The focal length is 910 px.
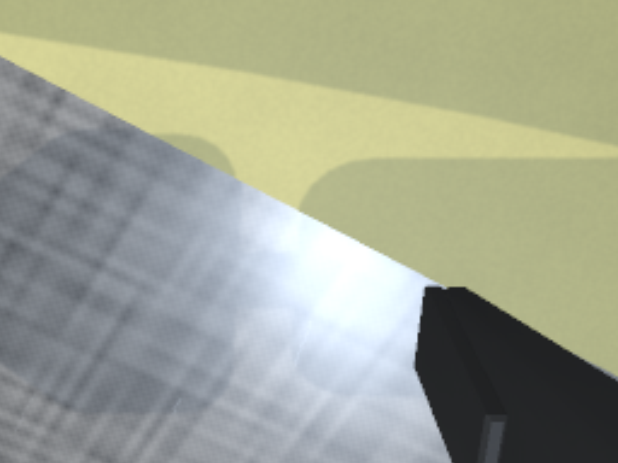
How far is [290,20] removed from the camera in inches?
4.16

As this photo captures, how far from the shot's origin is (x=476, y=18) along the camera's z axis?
0.11 metres

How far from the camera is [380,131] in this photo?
0.11 meters

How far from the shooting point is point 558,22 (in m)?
0.11

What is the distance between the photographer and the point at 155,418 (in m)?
0.13

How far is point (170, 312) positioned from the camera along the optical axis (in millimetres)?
125

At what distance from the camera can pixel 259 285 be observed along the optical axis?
0.12 m

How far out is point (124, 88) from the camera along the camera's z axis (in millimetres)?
106

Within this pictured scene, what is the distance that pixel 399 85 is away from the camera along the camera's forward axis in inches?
4.41
